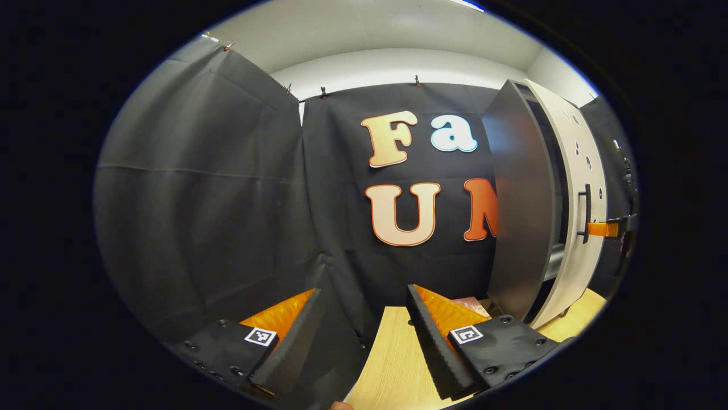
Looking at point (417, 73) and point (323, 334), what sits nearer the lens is point (323, 334).
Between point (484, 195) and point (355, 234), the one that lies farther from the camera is point (355, 234).
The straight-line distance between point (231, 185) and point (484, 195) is 1027 millimetres.
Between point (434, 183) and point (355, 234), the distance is 488 millimetres.
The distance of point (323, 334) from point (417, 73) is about 1803 millimetres.
